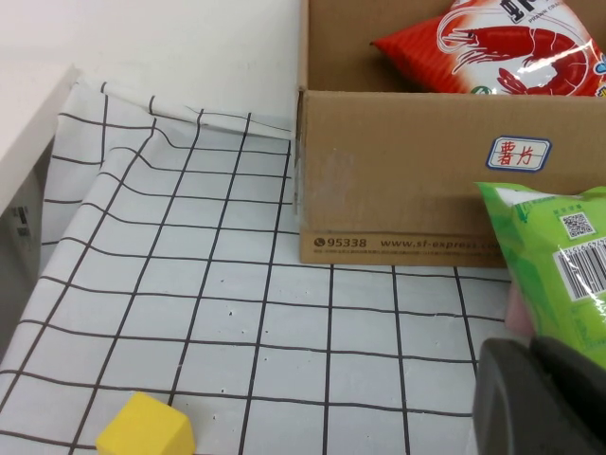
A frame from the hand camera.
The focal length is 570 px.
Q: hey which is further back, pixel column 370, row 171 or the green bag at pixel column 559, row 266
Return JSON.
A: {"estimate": "pixel column 370, row 171"}
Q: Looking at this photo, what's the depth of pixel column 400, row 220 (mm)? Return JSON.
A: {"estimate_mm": 418}
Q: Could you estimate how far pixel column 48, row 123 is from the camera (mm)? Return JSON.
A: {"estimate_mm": 521}
